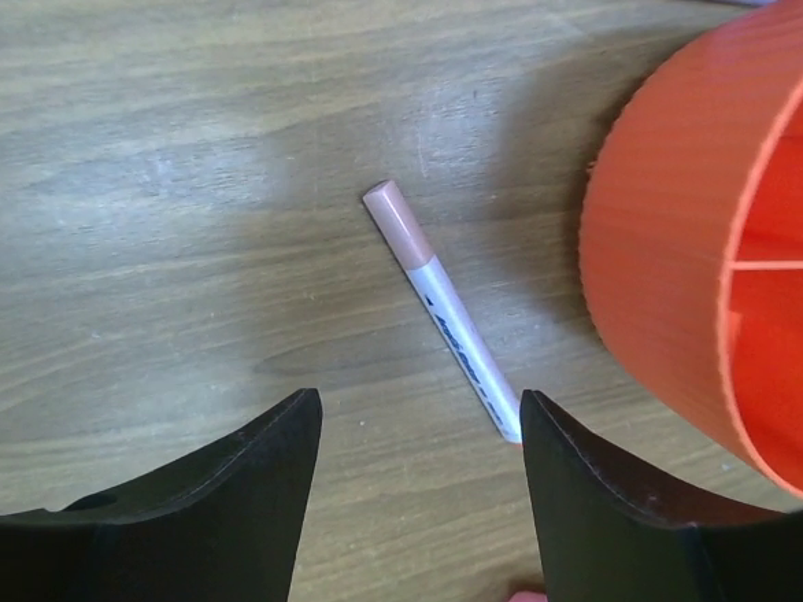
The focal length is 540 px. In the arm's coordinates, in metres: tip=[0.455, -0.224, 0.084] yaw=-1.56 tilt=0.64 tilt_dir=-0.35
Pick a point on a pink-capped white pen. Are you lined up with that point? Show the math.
Pink-capped white pen: pixel (446, 322)
Where the gripper would land, going straight down: (384, 341)
Offset right in the picture ≈ 0.021 m
Offset up in the picture ≈ 0.009 m
Picture right, in the arm's axes = (cos(yaw), sin(yaw)) = (cos(-1.56), sin(-1.56)) = (0.011, -1.000)
Picture up, in the arm's axes = (-sin(yaw), cos(yaw)) = (1.000, 0.011)
Move = offset right × picture right + offset up × picture up = 0.021 × (0.011, -1.000) + 0.009 × (1.000, 0.011) = (0.009, -0.021) m
Target = tip + move = (0.455, -0.224) + (0.009, -0.021) = (0.464, -0.245) m
Length of the move = √(0.009² + (-0.021)²) = 0.023 m
Lined up (within 0.02 m)? 0.023 ≥ 0.02, so no
